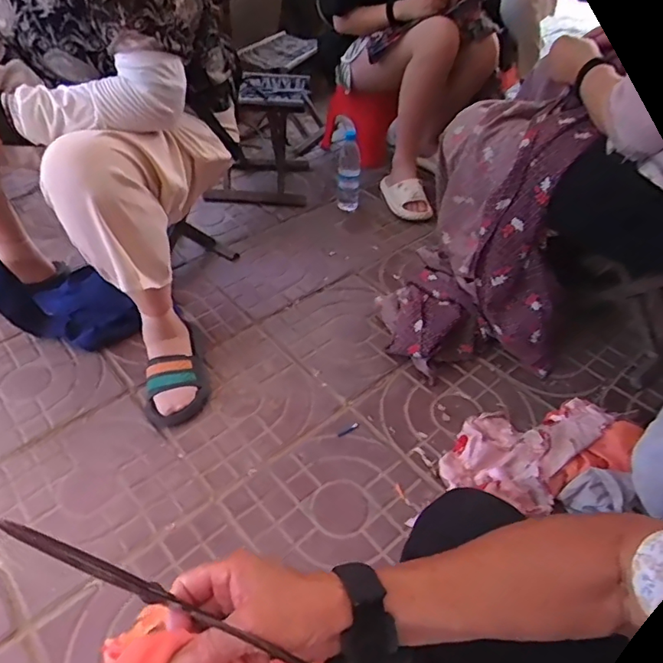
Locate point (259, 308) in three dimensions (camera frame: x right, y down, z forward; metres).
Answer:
(-0.178, -0.058, 1.285)

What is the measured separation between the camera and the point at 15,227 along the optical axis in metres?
1.182

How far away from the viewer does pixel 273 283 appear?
145.2cm

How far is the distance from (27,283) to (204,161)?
0.642 metres

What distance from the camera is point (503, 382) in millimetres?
1059

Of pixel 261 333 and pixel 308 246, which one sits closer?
pixel 261 333

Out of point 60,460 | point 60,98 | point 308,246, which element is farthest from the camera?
point 308,246

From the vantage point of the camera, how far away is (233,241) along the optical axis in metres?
1.456

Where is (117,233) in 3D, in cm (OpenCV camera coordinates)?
(-32.4, -14.9, 78.3)

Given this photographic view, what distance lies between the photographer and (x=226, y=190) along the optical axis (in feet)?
5.190

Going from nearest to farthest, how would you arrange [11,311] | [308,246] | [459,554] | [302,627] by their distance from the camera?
[302,627]
[459,554]
[11,311]
[308,246]

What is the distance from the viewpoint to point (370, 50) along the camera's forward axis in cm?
138.1

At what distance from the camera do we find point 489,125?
3.221 ft

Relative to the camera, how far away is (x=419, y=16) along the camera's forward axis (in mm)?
1169

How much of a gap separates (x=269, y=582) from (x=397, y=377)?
78.5 centimetres

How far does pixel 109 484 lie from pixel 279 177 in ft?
3.551

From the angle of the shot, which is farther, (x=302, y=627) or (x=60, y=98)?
(x=60, y=98)

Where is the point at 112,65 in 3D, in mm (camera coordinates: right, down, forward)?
(-338, -410, 796)

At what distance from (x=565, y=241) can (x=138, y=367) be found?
0.916m

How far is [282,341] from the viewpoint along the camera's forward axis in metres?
1.177

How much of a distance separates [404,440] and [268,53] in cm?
135.0

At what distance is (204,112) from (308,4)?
102.4 centimetres

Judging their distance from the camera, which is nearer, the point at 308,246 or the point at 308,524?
the point at 308,524
